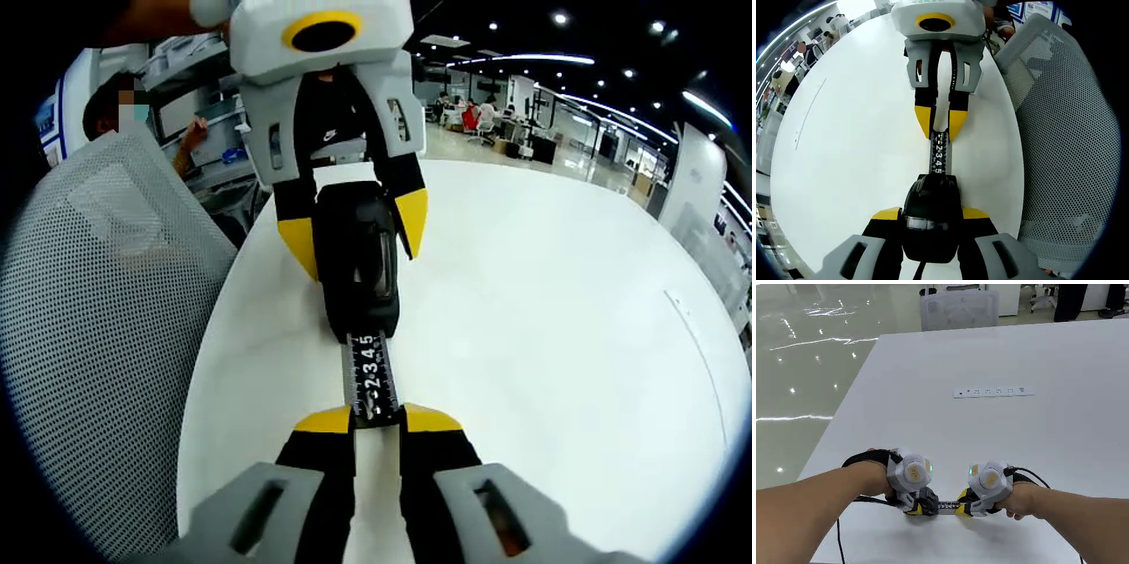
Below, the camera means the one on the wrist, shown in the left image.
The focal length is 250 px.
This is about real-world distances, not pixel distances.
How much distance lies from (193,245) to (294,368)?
173mm

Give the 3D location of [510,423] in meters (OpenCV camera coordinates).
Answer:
(0.077, 0.079, 0.117)

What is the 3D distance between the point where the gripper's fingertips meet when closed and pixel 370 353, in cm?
3.2

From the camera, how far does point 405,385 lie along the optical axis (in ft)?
0.458

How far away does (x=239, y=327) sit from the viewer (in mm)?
171

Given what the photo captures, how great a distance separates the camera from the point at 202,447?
10.0cm

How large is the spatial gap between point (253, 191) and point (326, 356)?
4.456 ft

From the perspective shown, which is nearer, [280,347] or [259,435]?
[259,435]

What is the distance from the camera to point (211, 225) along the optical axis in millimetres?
226

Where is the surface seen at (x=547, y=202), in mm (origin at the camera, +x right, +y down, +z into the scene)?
(297, -155, 347)

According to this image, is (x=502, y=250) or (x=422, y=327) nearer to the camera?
(x=422, y=327)

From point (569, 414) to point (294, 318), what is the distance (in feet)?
0.684

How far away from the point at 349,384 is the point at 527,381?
116mm

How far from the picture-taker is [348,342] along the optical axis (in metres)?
0.153

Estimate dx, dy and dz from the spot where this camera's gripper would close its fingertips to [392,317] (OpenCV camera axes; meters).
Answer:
(0.003, -0.045, 0.028)

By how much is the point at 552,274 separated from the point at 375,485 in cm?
24.2

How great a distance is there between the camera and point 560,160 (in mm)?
3389

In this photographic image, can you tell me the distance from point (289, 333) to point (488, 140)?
15.835ft

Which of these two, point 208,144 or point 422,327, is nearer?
point 422,327

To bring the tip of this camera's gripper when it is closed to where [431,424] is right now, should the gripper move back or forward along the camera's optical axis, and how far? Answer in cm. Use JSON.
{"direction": "back", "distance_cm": 4.0}

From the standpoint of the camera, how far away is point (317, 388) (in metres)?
0.139

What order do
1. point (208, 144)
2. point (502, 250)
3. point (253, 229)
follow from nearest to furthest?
point (502, 250)
point (253, 229)
point (208, 144)

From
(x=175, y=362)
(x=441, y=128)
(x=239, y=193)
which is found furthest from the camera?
(x=441, y=128)

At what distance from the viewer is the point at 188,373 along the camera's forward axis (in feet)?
0.509

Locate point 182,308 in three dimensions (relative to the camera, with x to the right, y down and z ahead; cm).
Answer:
(-17.7, 1.6, 17.0)

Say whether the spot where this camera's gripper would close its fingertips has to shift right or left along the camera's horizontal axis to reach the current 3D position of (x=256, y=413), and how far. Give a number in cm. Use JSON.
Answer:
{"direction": "left", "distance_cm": 7.9}

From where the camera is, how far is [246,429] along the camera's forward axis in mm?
115
